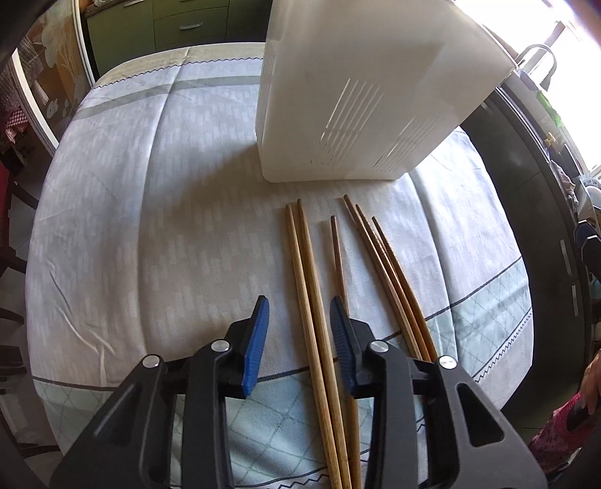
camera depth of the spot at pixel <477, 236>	20.9 centimetres
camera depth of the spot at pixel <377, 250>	16.5 centimetres
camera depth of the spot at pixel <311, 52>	6.8 centimetres
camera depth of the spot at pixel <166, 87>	18.2 centimetres
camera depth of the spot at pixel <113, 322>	10.8 centimetres
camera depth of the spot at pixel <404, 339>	14.9 centimetres
